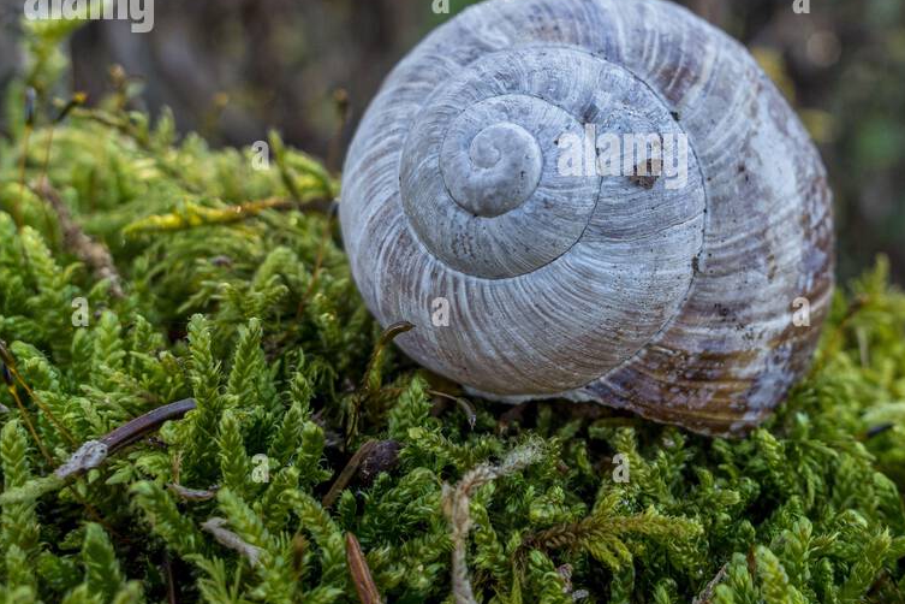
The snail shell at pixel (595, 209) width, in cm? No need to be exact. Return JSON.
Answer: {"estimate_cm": 4}
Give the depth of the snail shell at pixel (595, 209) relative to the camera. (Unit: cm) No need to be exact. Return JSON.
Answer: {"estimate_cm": 9}
